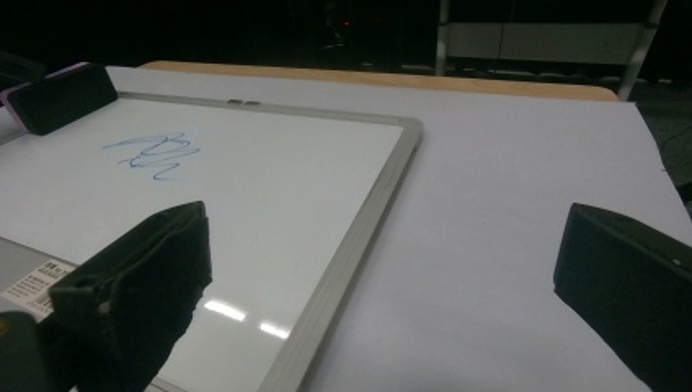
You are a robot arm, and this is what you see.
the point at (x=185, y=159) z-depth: 13.1 in.
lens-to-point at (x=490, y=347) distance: 6.9 in.
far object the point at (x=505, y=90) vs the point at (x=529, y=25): The point at (x=529, y=25).
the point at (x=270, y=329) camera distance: 7.4 in.
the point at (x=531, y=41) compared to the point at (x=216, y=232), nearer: The point at (x=216, y=232).
